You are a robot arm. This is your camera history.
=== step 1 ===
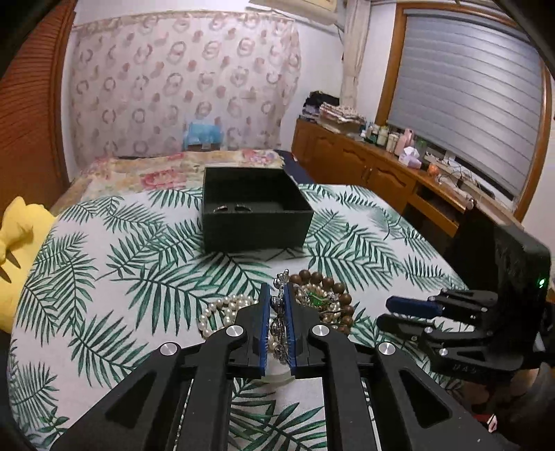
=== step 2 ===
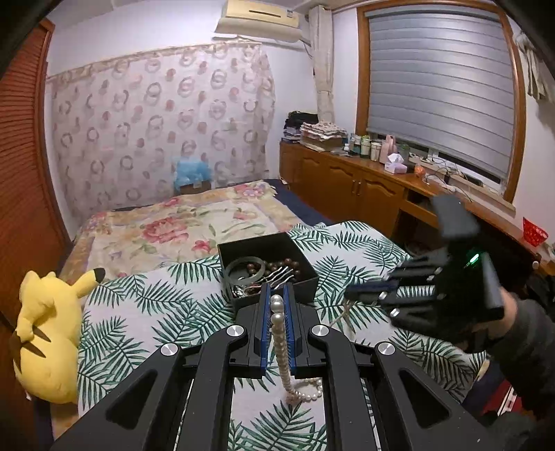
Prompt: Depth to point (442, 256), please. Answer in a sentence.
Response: The scene depth at point (442, 256) is 0.196 m.

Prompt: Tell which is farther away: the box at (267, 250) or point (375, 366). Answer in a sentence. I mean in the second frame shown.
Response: In terms of distance to the camera, between the box at (267, 250) and point (375, 366) the larger belongs to the box at (267, 250).

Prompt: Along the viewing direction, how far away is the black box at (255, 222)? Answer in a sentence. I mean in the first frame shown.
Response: Looking through the camera, the black box at (255, 222) is about 0.233 m away.

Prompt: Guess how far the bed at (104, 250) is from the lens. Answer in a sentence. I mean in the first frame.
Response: The scene depth at the bed at (104, 250) is 0.208 m.

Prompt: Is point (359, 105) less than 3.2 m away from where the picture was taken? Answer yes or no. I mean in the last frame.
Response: yes

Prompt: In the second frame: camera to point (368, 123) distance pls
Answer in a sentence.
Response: Looking through the camera, point (368, 123) is about 1.703 m away.

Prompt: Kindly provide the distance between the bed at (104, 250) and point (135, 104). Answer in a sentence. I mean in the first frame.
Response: Between the bed at (104, 250) and point (135, 104), the distance is 1.956 m.

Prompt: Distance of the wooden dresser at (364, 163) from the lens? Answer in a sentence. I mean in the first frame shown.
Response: The distance from the camera to the wooden dresser at (364, 163) is 1.417 m.

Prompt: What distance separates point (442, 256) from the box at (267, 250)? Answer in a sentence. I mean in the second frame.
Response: The estimated distance from the box at (267, 250) to point (442, 256) is 0.292 m.

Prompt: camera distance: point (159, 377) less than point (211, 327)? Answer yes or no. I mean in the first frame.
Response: yes

